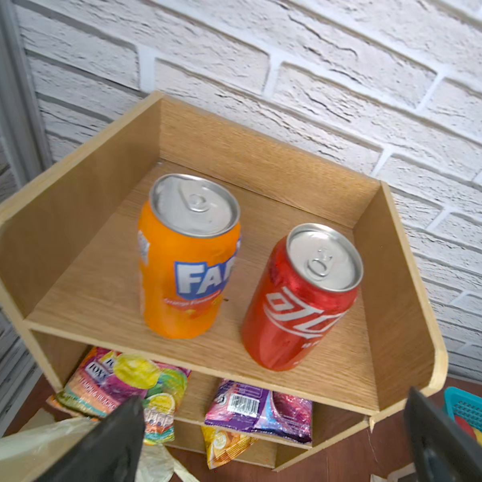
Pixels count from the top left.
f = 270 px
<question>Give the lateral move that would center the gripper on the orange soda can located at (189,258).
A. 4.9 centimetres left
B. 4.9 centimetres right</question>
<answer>A</answer>
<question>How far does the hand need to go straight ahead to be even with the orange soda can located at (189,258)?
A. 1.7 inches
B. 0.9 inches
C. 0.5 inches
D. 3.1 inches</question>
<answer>D</answer>
